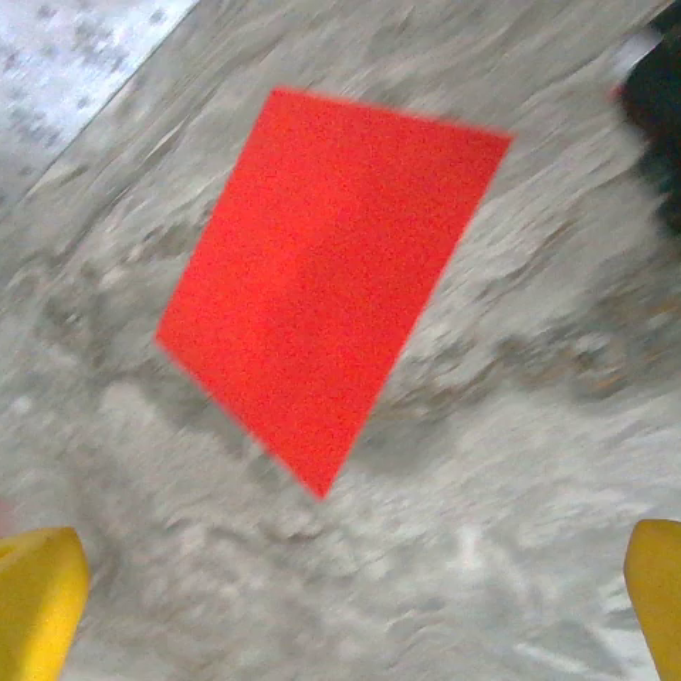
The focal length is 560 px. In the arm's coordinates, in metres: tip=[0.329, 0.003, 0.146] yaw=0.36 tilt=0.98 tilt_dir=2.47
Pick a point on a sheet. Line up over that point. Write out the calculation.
Sheet: pixel (328, 277)
Spot straight below the gripper: (584, 542)
Error right in the image ≈ -0.108 m
Error up in the image ≈ 0.135 m
Image right, in the arm's axes = (cos(yaw), sin(yaw)) = (cos(0.36), sin(0.36)) = (0.936, 0.352)
Image up, in the arm's axes = (-sin(yaw), cos(yaw)) = (-0.352, 0.936)
Move = error right × image right + error up × image up = -0.108 × (0.936, 0.352) + 0.135 × (-0.352, 0.936) = (-0.149, 0.088) m
Target = tip + move = (0.329, 0.003) + (-0.149, 0.088) = (0.180, 0.091) m
Length of the move = √((-0.149)² + 0.088²) = 0.173 m
Already lined up (within 0.02 m)? 0.173 ≥ 0.02, so no
